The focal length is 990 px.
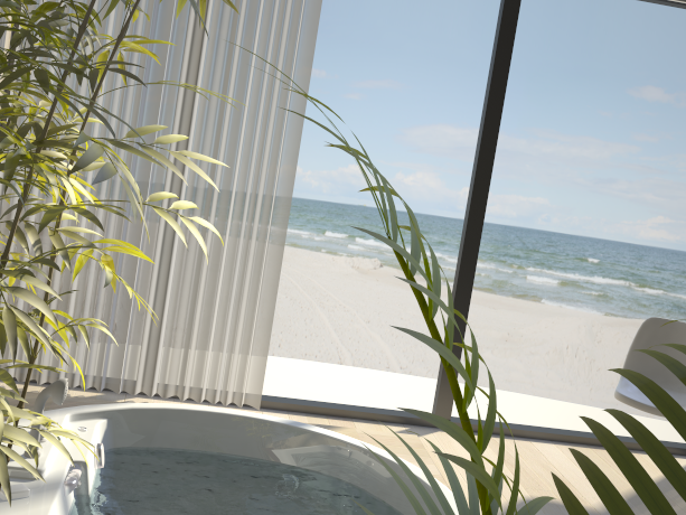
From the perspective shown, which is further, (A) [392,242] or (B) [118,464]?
(B) [118,464]

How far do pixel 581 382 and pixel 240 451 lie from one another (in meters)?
12.0

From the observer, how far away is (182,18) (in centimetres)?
399

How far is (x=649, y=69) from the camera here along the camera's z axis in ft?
47.0

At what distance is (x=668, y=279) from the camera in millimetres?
14631

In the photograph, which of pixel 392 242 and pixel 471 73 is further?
pixel 471 73

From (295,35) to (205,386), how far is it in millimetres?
1537

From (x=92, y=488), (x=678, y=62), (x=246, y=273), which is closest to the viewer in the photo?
(x=92, y=488)

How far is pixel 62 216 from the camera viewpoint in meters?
1.80

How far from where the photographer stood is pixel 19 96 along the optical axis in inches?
69.6

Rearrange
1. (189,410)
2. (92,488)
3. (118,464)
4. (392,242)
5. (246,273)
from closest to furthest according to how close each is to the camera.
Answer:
(392,242) < (92,488) < (118,464) < (189,410) < (246,273)

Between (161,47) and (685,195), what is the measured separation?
1192 cm

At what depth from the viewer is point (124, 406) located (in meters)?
3.63

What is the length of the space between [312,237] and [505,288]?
2986 mm

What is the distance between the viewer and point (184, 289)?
4175mm

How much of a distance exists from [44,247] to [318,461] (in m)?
1.44

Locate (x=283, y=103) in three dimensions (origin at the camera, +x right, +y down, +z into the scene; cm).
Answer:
(-25, -64, 411)

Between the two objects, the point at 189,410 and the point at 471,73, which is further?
the point at 471,73

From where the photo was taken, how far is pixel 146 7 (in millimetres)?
4008

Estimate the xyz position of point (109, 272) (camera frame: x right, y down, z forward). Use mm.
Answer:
(-405, 26, 1718)

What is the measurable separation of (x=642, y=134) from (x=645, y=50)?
1222 mm

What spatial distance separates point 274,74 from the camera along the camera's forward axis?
4061mm

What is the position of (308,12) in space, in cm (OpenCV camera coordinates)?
(-15, -102, 409)
